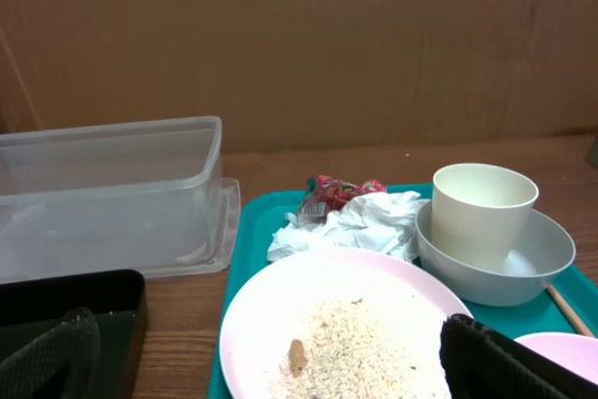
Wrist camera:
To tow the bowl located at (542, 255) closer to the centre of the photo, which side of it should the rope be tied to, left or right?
left
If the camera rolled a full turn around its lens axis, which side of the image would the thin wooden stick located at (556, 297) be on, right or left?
right
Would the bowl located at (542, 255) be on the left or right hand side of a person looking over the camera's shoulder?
right
